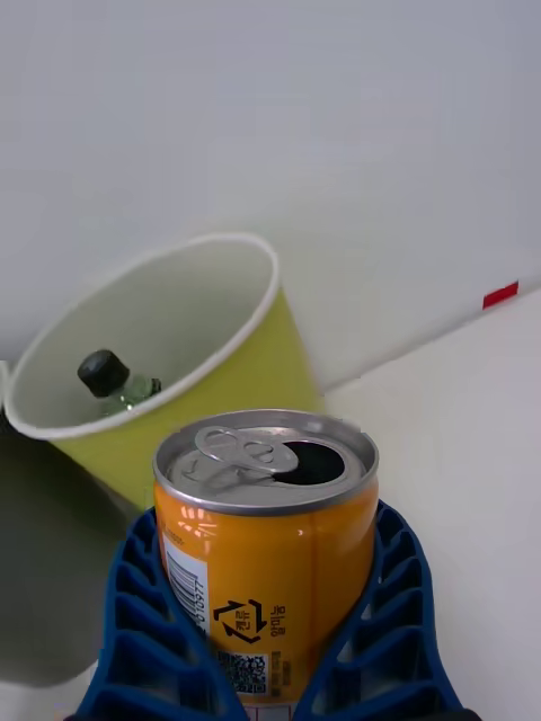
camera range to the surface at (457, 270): 47.2 cm
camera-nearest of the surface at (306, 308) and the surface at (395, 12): the surface at (395, 12)
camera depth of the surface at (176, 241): 37.0 cm
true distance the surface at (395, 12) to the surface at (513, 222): 24.0 cm
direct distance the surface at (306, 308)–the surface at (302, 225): 8.6 cm
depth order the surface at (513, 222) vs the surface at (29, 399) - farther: the surface at (513, 222)
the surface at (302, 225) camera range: 39.3 cm
